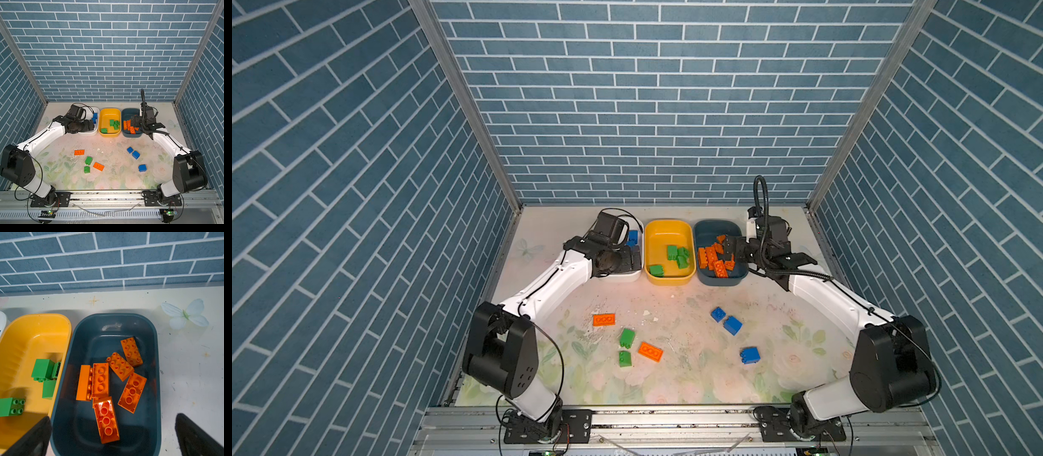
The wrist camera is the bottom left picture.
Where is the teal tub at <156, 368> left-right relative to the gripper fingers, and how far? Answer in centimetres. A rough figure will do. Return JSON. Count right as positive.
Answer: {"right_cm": 7}
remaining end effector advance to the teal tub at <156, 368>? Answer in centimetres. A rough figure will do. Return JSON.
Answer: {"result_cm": 11}
